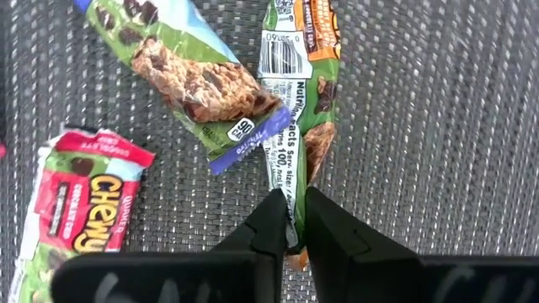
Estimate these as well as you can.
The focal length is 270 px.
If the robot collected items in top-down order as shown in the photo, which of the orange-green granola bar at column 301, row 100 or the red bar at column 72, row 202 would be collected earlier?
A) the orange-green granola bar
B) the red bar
A
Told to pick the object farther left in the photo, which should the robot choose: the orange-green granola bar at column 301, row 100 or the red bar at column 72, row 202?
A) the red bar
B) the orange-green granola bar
A
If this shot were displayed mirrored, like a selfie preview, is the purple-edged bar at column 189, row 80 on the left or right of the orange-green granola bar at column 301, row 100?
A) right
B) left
A
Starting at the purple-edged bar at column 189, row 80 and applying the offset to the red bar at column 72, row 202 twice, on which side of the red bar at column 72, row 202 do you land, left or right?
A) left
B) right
A
